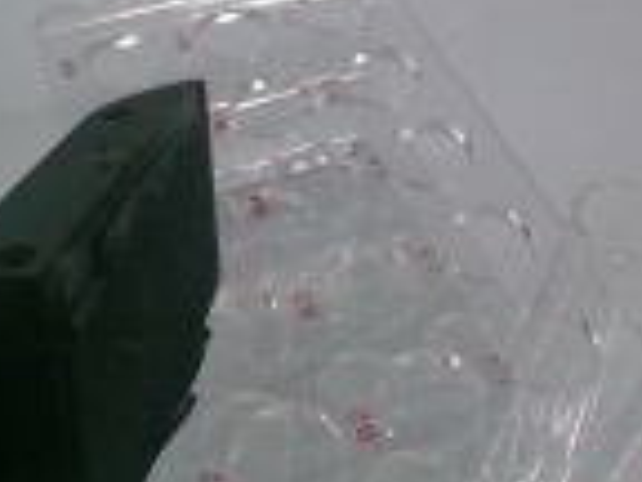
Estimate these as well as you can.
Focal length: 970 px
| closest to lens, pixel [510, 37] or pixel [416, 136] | pixel [416, 136] |
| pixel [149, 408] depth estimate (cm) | 8.4 |
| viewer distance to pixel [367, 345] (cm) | 16.8 |
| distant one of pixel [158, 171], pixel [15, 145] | pixel [15, 145] |
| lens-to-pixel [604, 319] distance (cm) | 14.6 |
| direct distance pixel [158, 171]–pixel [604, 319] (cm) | 8.7 |
